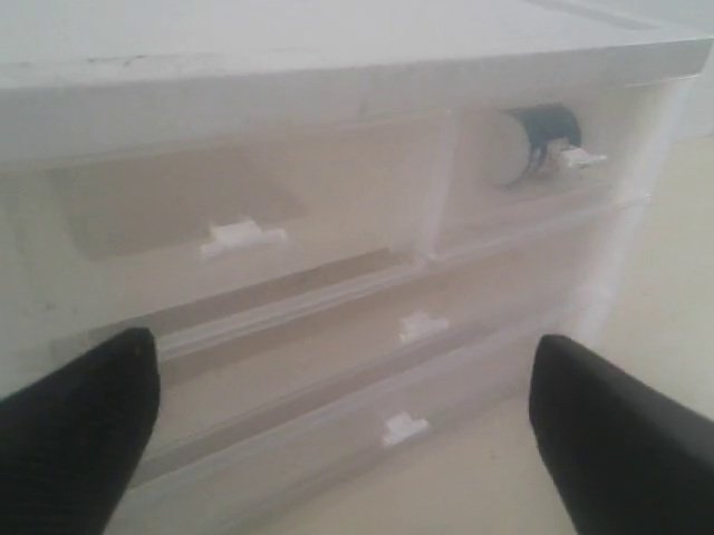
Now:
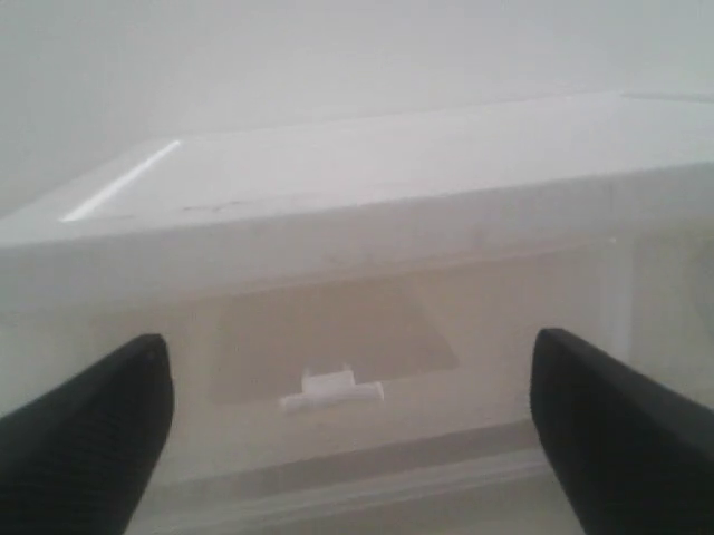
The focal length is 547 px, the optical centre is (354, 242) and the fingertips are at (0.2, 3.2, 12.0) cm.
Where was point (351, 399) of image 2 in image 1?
[261, 244]
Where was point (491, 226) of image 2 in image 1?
[373, 98]
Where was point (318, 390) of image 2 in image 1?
[230, 238]
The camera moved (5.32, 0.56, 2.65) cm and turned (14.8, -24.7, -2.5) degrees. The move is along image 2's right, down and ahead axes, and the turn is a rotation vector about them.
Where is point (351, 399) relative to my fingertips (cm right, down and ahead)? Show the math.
Match in image 1: (261, 244)
Lens distortion: small
Without the rotation = (261, 244) rotated by (-14.8, 24.7, 2.5) degrees = (500, 394)
Shift in x = 500 - 351 = 149 px
Pixels from centre = 500 - 354 = 146 px
Depth = (focal length * move right - pixels from centre * move ahead) / shift = (547 * 5.32 - 146 * 2.65) / 149 = (2910.04 - 386.9) / 149 = 2523.14 / 149 = 16.9 cm
Right of the camera = (x - centre x) * depth / focal length = (351 - 354) * 16.9 / 547 = -0.1 cm
Down from the camera = (y - centre y) * depth / focal length = (399 - 242) * 16.9 / 547 = 4.9 cm
Offset = (right, down, depth) - fingertips = (-0.1, 4.9, 16.9) - (0.2, 3.2, 12.0) = (-0.3, 1.7, 4.9) cm
Between the fingers? no
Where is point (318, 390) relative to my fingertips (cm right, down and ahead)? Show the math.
Match in image 1: (230, 238)
Lens distortion: small
Without the rotation = (230, 238) rotated by (-14.8, 24.7, 2.5) degrees = (468, 384)
Shift in x = 468 - 318 = 150 px
Pixels from centre = 468 - 354 = 114 px
Depth = (focal length * move right - pixels from centre * move ahead) / shift = (547 * 5.32 - 114 * 2.65) / 150 = (2910.04 - 302.1) / 150 = 2607.94 / 150 = 17.4 cm
Right of the camera = (x - centre x) * depth / focal length = (318 - 354) * 17.4 / 547 = -1.1 cm
Down from the camera = (y - centre y) * depth / focal length = (390 - 242) * 17.4 / 547 = 4.7 cm
Offset = (right, down, depth) - fingertips = (-1.1, 4.7, 17.4) - (0.2, 3.2, 12.0) = (-1.3, 1.5, 5.4) cm
Between the fingers? no
